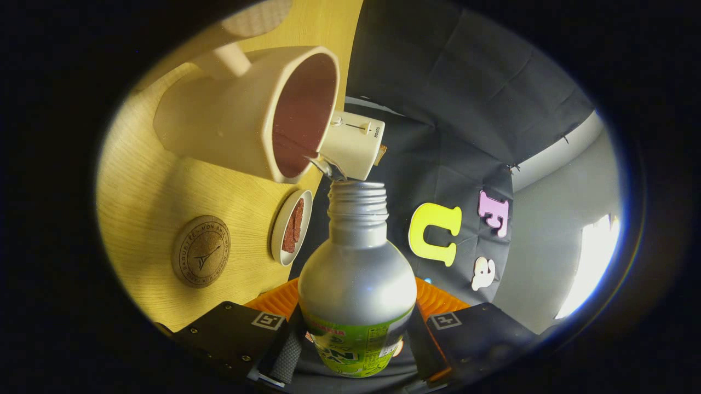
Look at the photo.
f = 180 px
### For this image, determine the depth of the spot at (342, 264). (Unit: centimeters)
7.8 cm

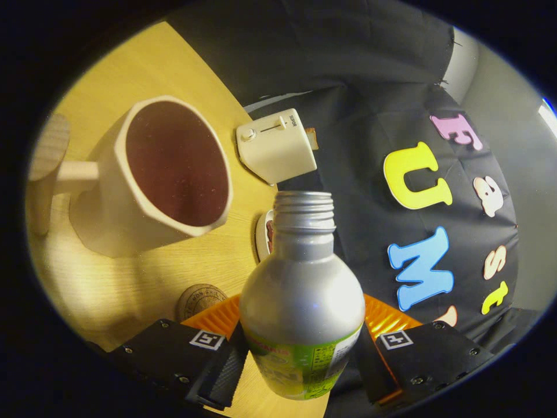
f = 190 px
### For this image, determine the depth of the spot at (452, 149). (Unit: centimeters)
57.4 cm

